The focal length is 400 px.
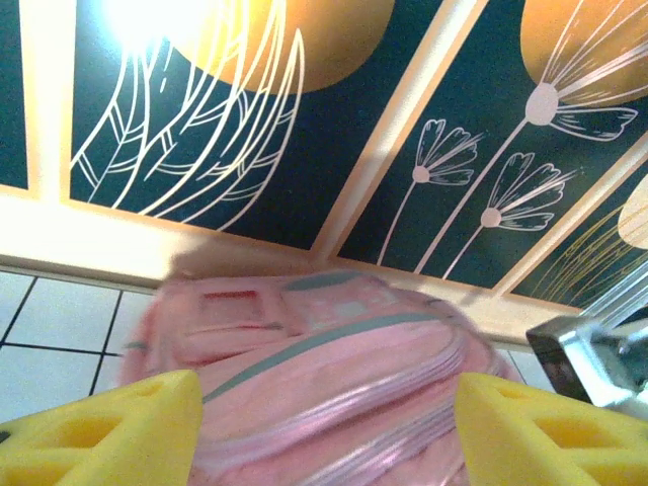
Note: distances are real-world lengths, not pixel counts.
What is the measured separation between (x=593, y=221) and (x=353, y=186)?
40.5 centimetres

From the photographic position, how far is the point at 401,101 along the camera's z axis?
446 mm

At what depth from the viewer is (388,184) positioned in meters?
0.52

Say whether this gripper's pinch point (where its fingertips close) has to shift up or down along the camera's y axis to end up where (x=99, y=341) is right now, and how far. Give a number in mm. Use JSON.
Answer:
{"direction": "down", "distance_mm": 81}

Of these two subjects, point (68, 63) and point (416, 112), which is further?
point (416, 112)

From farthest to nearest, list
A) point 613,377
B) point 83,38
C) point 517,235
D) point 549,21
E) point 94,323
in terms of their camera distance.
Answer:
1. point 517,235
2. point 94,323
3. point 549,21
4. point 83,38
5. point 613,377

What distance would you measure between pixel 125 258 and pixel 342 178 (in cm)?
31.1

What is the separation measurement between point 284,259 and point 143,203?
7.99 inches

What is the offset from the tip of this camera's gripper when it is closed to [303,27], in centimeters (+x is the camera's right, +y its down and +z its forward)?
(-2.0, -24.3, 28.8)

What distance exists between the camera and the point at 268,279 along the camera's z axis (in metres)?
0.56

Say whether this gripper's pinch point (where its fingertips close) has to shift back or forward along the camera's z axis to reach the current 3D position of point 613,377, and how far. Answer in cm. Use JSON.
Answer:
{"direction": "forward", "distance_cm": 9.2}

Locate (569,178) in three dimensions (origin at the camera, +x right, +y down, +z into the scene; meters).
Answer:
(0.348, -0.094, 0.558)

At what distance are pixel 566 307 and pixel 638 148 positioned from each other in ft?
1.17

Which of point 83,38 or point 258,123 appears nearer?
point 83,38

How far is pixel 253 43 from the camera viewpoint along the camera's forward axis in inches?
15.13

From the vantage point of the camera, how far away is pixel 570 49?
0.43 m

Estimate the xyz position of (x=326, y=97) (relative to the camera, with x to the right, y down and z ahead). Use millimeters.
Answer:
(5, -159, 431)

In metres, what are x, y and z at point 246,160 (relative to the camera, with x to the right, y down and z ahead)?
(-0.088, -0.099, 0.467)

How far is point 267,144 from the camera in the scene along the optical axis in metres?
0.46

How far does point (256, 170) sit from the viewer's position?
0.48 meters

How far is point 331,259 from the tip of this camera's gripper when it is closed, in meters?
0.51

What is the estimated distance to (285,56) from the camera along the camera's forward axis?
1.302ft

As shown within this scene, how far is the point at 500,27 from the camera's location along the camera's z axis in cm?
40.6

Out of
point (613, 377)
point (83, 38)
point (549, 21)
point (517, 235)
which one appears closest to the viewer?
point (613, 377)

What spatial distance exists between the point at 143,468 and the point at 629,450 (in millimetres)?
77

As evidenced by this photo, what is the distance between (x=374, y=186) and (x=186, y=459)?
1.512ft

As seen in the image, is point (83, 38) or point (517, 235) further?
point (517, 235)
